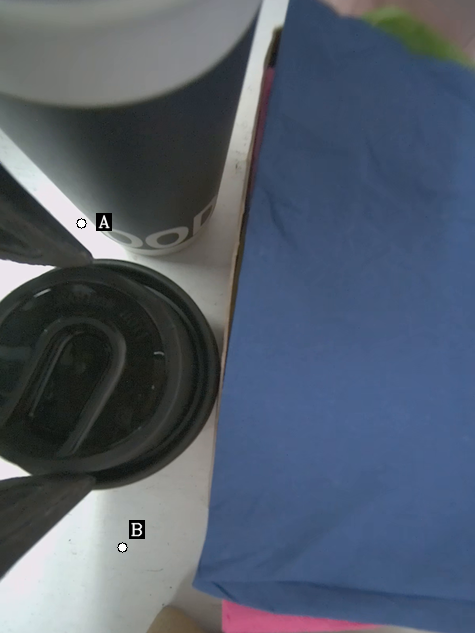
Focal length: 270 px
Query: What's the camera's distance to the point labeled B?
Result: approximately 4.9 inches
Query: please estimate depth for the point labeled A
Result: approximately 5.9 inches
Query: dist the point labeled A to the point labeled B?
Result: approximately 6.9 inches
